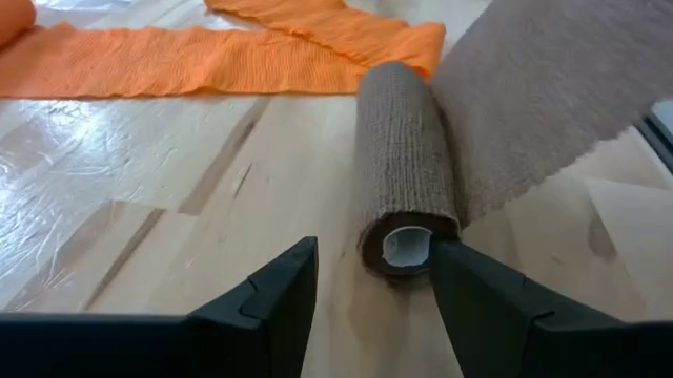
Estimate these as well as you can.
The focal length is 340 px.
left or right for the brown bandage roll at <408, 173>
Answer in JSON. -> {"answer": "right"}
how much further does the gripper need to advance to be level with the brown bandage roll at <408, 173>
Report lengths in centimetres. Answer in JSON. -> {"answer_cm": 1.2}
